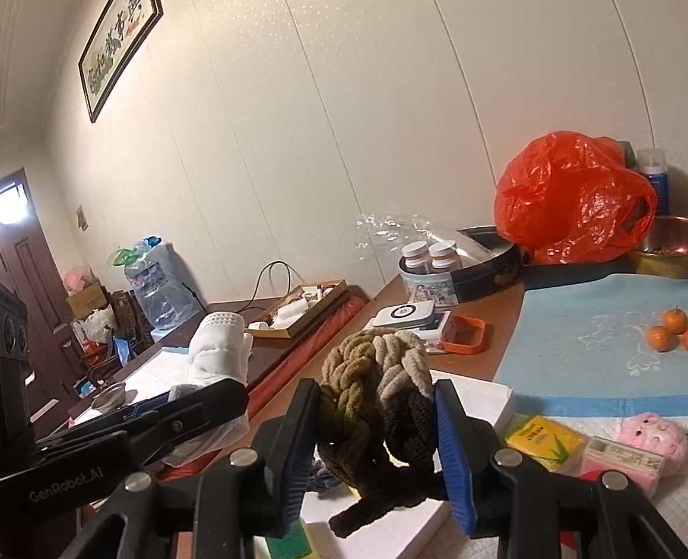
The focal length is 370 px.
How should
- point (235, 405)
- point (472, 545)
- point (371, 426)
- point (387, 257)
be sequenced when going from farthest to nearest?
1. point (387, 257)
2. point (472, 545)
3. point (235, 405)
4. point (371, 426)

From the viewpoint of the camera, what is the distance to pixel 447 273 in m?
0.633

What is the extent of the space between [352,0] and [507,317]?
830 mm

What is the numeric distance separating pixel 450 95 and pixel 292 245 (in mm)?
716

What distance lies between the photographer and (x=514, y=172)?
59.4 centimetres

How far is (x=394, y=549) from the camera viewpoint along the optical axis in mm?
260

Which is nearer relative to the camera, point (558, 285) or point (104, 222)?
point (558, 285)

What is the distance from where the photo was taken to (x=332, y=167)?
1.001 metres

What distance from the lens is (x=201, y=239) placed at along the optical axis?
1.539 m

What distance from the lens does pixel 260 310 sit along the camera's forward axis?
1.264 m

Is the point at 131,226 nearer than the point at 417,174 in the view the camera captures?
No

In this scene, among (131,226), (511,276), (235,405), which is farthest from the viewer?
(131,226)

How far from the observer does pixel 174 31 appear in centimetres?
109.2

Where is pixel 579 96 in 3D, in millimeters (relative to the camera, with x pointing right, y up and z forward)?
(475, 388, 571)

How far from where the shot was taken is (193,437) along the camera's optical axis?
0.452ft

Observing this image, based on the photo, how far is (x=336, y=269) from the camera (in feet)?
3.839

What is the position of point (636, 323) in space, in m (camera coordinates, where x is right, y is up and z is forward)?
(0.408, -0.058, 0.391)

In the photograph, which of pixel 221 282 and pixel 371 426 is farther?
pixel 221 282

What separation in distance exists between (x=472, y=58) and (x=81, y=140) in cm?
262.4

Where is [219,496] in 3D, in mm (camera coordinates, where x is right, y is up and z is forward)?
(-27, -45, 64)

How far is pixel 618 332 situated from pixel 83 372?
4096 mm

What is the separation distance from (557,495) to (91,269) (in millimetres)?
3844

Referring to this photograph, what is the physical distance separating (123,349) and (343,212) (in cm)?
167.4
